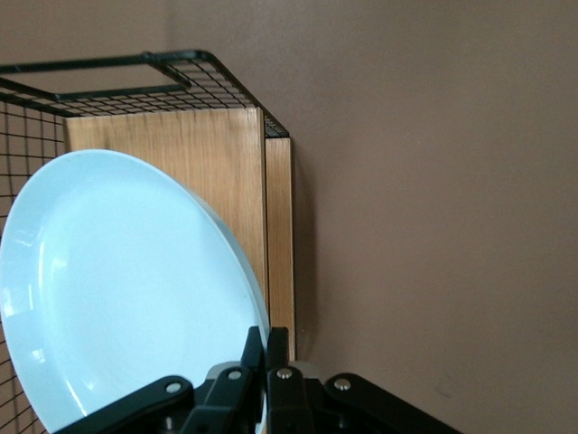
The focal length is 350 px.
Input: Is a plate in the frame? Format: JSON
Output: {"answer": true}
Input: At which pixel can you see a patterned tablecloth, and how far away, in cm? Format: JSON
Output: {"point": null, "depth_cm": null}
